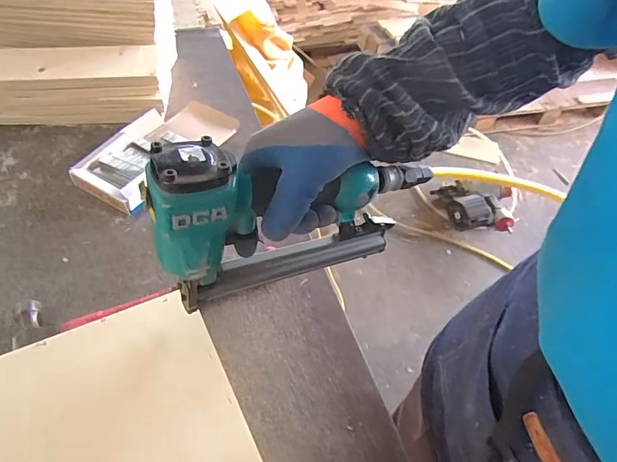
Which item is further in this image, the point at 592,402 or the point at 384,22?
the point at 384,22

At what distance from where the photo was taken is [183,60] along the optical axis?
0.925m

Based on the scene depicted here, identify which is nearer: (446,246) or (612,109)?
(612,109)

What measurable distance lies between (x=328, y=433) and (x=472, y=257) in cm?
133.4

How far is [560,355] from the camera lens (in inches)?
11.43

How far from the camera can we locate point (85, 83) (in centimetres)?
72.8

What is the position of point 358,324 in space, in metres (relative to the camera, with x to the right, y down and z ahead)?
(0.156, 0.295, 1.402)

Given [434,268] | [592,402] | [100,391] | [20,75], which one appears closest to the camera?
[592,402]

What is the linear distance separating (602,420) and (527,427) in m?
0.109

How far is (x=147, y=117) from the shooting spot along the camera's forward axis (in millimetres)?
760

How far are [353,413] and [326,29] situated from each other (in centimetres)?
228.1

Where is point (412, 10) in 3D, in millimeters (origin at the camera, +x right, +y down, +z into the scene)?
(612, -1305, 2563)

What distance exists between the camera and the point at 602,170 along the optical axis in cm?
28.8

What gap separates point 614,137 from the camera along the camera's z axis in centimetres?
28.2

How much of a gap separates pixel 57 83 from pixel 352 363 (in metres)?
0.668

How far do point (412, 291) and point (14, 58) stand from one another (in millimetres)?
1280

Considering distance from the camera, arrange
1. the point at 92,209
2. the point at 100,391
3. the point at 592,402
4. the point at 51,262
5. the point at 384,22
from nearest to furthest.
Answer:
the point at 592,402
the point at 100,391
the point at 51,262
the point at 92,209
the point at 384,22

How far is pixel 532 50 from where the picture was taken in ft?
1.207

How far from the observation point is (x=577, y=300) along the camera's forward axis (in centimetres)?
28.3

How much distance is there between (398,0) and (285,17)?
70.3cm

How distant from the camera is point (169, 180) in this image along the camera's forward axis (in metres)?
0.276

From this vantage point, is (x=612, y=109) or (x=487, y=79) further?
(x=487, y=79)

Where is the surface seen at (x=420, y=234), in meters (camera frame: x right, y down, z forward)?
(0.429, 0.013, 1.703)
